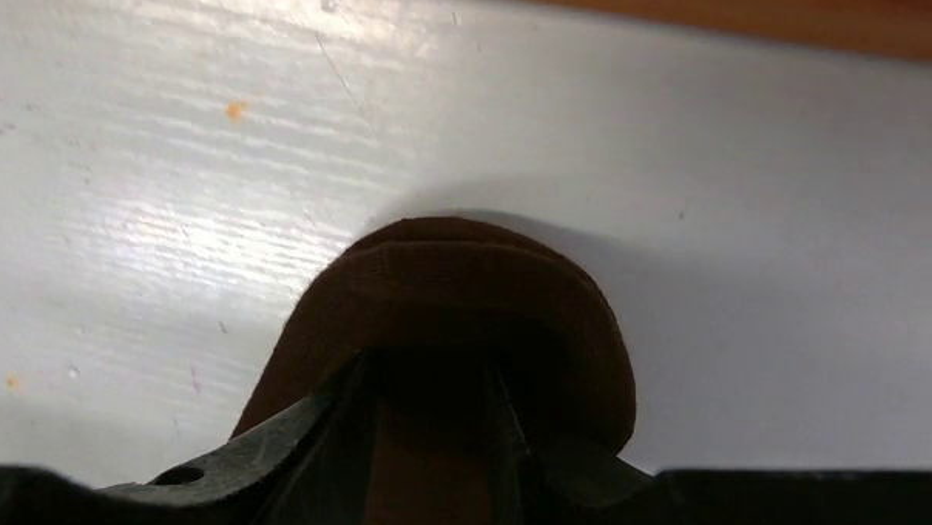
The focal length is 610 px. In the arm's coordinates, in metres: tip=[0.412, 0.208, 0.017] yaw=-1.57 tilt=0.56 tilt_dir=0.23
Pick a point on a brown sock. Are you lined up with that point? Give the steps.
Brown sock: pixel (440, 292)
Where the gripper would land: (429, 368)
Gap right in the image ~ 0.004 m
Gap up in the image ~ 0.022 m
Image right, in the arm's axes = (cos(yaw), sin(yaw)) = (cos(-1.57), sin(-1.57)) = (0.001, -1.000)
Image up, in the arm's axes = (-sin(yaw), cos(yaw)) = (1.000, 0.001)
Move = gap right * image right + gap up * image up = 0.004 * (0.001, -1.000) + 0.022 * (1.000, 0.001) = (0.022, -0.004) m
Goal = tip + move = (0.412, 0.208) + (0.022, -0.004) = (0.434, 0.204) m
Length of the move = sqrt(0.022**2 + (-0.004)**2) = 0.022 m
Lined up (within 0.02 m)? 0.022 >= 0.02, so no
